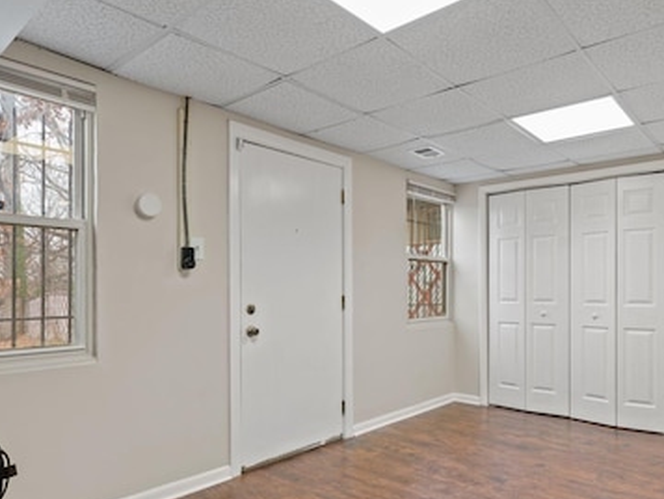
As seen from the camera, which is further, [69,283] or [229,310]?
[229,310]

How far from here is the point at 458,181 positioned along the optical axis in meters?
4.96

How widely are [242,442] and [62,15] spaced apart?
2.45 meters

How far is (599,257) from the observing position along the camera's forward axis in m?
4.09

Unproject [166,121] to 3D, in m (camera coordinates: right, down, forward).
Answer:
(-0.92, -0.71, 2.92)

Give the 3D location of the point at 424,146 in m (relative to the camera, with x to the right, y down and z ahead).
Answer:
(0.73, -0.78, 3.80)

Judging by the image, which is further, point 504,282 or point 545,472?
point 504,282

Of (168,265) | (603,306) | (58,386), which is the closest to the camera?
(58,386)

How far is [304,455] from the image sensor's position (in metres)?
3.44

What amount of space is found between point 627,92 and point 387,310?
8.02ft

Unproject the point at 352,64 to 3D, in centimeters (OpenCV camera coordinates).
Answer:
(11, -90, 249)

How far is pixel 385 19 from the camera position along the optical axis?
2100 millimetres

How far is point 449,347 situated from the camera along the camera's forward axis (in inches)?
194

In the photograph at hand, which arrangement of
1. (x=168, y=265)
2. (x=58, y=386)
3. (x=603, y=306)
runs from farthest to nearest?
(x=603, y=306) → (x=168, y=265) → (x=58, y=386)

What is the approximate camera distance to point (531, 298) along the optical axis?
450 cm

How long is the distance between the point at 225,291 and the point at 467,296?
2758 millimetres

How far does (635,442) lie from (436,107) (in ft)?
9.63

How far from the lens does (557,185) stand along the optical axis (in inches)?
172

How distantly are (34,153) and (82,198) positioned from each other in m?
0.28

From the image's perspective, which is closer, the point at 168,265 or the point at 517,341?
the point at 168,265

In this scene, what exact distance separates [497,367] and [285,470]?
249cm

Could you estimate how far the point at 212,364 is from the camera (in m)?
3.02

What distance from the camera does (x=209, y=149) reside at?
10.2 feet
